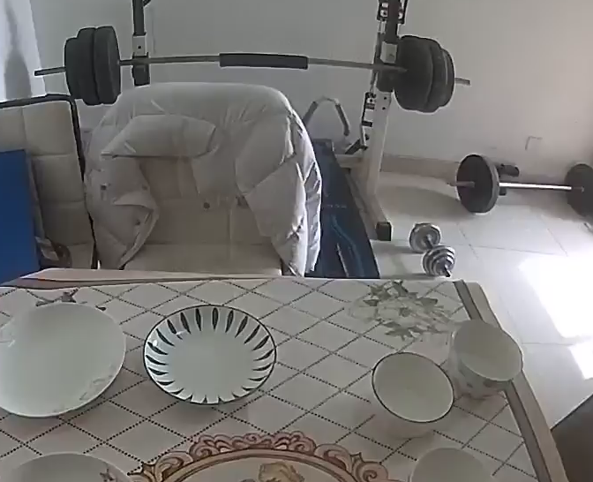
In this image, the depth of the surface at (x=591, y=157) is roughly 292 cm.
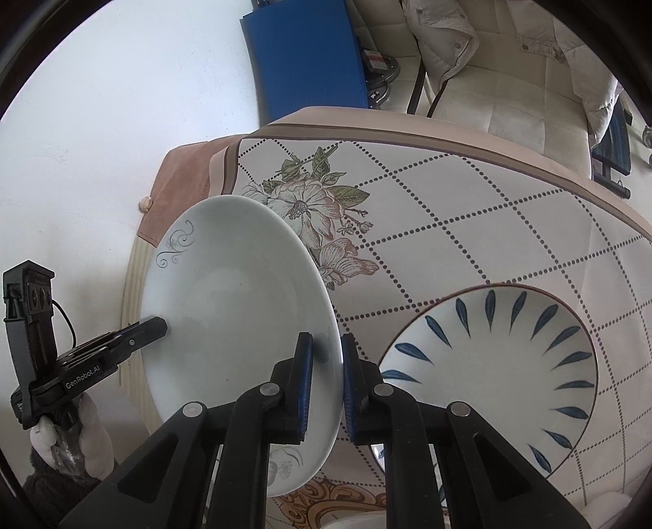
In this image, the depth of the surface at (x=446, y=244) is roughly 17 cm.
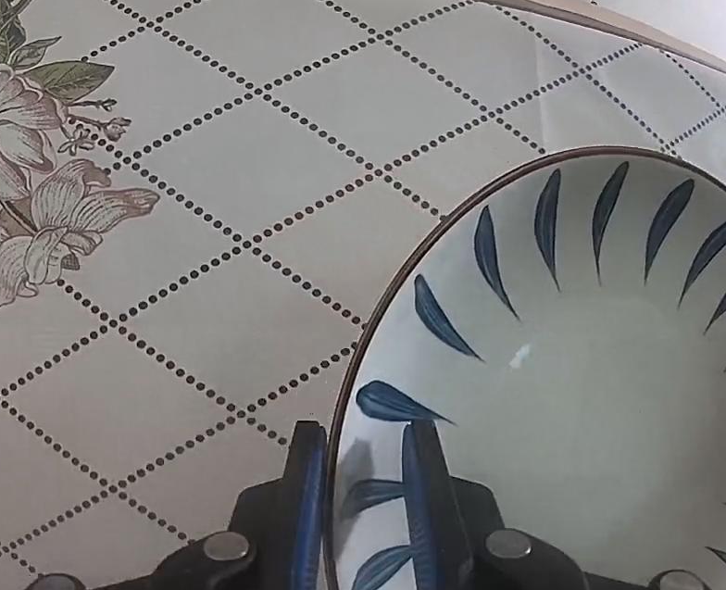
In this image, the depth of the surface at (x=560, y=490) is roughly 15 cm.
